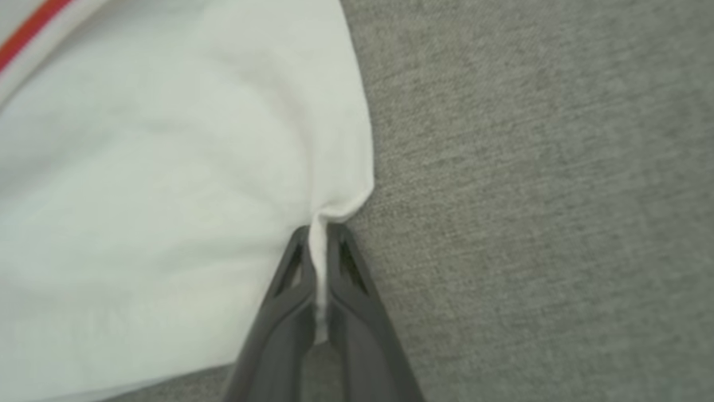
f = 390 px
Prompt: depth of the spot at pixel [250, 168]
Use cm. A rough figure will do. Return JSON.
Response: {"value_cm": 9}

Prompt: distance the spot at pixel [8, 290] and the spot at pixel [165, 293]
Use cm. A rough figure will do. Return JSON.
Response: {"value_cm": 4}

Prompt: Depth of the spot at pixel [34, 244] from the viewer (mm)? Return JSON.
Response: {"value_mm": 87}

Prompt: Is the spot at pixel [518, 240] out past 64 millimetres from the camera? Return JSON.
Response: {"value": true}

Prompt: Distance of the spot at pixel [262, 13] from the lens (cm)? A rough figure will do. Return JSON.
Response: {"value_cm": 10}

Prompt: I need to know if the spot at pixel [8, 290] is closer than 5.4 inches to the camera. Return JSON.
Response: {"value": true}

